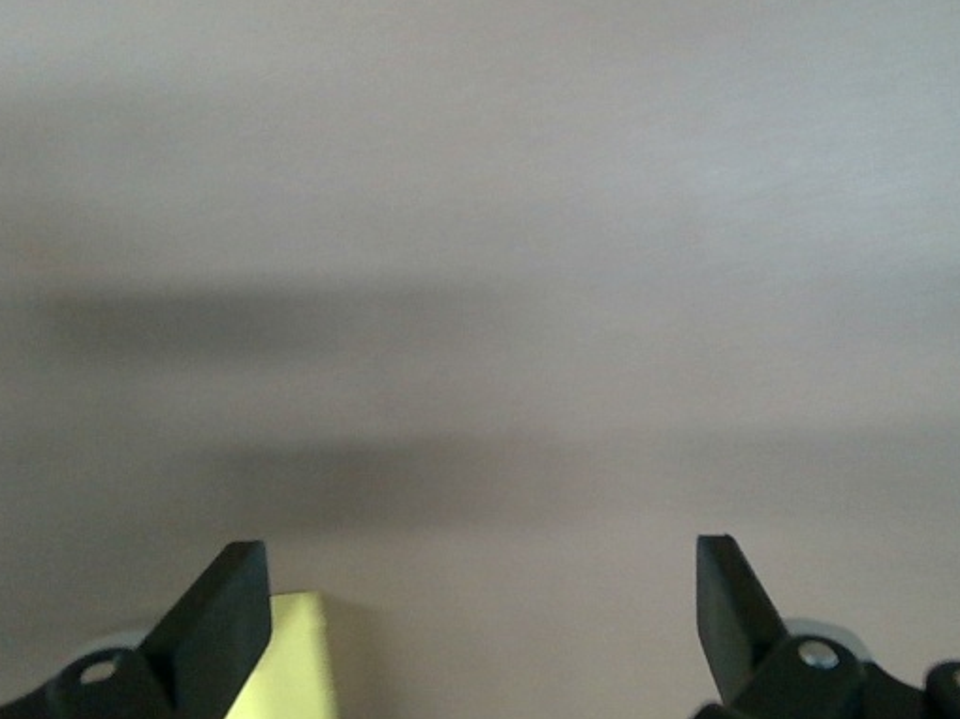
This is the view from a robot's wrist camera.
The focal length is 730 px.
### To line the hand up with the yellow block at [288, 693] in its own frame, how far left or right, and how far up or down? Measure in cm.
Move the gripper 8.6 cm left and 12.0 cm down.

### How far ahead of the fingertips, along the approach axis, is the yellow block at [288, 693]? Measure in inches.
4.5 in along the approach axis.

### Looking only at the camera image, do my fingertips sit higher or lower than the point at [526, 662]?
In the camera image, the fingertips appear higher than the point at [526, 662].

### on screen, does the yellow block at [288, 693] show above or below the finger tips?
The yellow block at [288, 693] appears below the finger tips in the frame.

